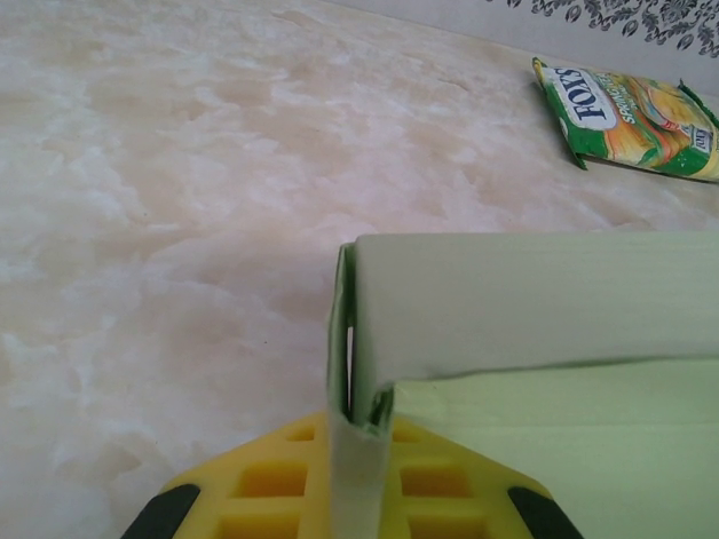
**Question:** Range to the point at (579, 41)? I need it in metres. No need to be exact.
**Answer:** That's 0.45 metres.

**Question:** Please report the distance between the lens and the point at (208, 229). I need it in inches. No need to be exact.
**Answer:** 8 inches or so.

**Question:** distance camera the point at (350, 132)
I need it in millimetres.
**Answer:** The depth is 297 millimetres.

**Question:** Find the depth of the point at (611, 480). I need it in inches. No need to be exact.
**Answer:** Approximately 4 inches.

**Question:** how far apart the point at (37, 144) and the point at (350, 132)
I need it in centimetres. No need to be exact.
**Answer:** Around 18 centimetres, point to point.

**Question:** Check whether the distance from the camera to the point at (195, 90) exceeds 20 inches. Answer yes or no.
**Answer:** No.

